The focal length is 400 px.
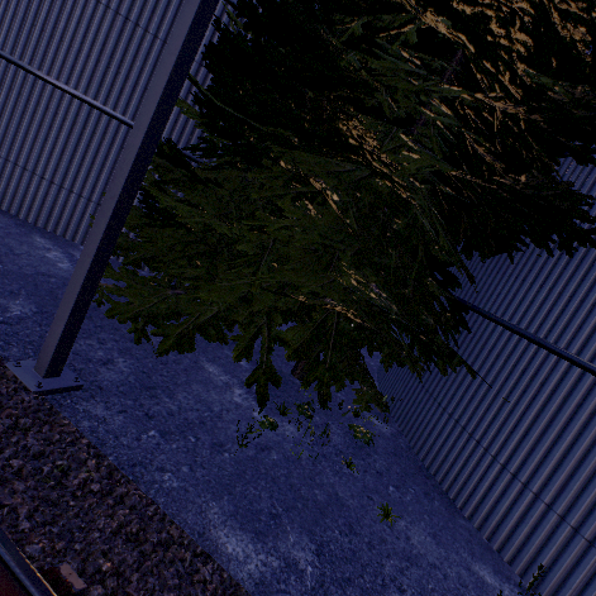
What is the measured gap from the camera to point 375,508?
4.89 metres

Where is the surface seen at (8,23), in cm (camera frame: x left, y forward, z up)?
(549, 859, 523)

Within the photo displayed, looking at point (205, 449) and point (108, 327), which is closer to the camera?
point (205, 449)

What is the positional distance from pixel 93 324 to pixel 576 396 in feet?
22.2

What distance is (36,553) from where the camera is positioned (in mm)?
2553

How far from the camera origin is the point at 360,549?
406 centimetres

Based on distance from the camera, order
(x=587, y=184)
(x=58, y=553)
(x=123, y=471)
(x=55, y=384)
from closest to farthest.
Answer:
(x=58, y=553) < (x=123, y=471) < (x=55, y=384) < (x=587, y=184)

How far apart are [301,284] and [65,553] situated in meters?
3.66

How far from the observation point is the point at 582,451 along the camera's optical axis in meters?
4.74

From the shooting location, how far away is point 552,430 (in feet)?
16.7

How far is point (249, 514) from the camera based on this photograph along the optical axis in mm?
3877

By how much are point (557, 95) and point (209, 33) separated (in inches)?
283

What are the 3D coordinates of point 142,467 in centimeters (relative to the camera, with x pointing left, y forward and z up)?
(143, 386, -160)

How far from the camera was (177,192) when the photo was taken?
9459mm

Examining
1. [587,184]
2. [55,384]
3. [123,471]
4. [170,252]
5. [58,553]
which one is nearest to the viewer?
[58,553]

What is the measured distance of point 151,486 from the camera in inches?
145

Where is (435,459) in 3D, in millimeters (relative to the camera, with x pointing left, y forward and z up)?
(-2371, 6589, -2778)

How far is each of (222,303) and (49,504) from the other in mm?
3766

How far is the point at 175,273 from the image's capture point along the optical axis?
23.7ft

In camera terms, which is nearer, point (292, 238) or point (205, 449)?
point (205, 449)

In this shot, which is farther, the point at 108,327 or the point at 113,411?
the point at 108,327

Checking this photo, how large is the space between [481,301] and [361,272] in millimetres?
2515

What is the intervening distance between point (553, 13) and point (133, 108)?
7.62 m
